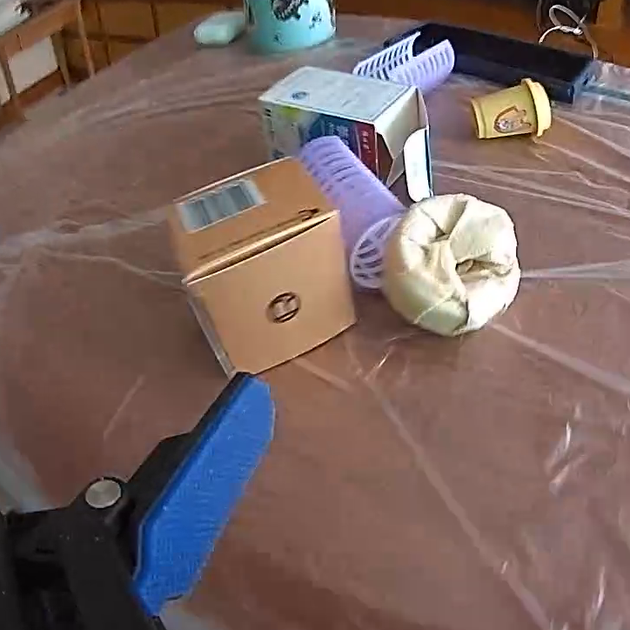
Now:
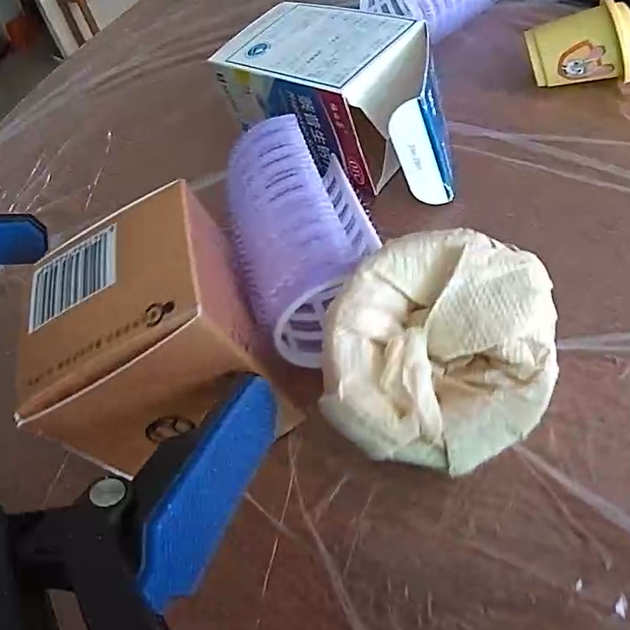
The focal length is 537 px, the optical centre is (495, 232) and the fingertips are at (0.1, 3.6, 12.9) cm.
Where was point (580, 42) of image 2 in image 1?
[510, 107]
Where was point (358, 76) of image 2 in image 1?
[382, 115]
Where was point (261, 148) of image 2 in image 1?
[321, 153]
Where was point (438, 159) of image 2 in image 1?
[428, 171]
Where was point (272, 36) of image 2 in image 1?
[308, 87]
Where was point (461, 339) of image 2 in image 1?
[469, 248]
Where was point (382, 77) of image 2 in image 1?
[397, 117]
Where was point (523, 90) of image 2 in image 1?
[469, 140]
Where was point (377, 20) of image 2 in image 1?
[381, 83]
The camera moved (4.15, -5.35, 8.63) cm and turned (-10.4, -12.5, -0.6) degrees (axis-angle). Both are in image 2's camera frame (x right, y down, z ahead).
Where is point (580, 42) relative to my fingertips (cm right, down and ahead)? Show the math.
Same point in image 1: (510, 107)
Lens distortion: too large to triangulate
Estimated depth ≈ 19.4 cm
Right of the camera ≈ 3.2 cm
Down from the camera ≈ -7.3 cm
Offset = (right, down, depth) - fingertips = (3.2, -7.3, 19.4) - (0.1, 3.6, 12.9) = (3.1, -10.9, 6.5) cm
Between the fingers? no
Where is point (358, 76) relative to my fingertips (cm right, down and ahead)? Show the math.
Same point in image 1: (382, 115)
Lens distortion: small
Corrected for the turn = (382, 115) rotated by (10.4, 12.5, 0.6) degrees = (500, 10)
Disparity in x = 500 - 358 = 142 px
Pixels from centre = 500 - 495 = 5 px
Depth = (focal length · move right - pixels from centre · move ahead) / disparity = (537 · 4.15 - 5 · 8.63) / 142 = (2228.55 - 43.15) / 142 = 2185.4 / 142 = 15.4 cm
Right of the camera ≈ -4.2 cm
Down from the camera ≈ -4.7 cm
Offset = (right, down, depth) - fingertips = (-4.2, -4.7, 15.4) - (0.1, 3.6, 12.9) = (-4.3, -8.3, 2.5) cm
Between the fingers? no
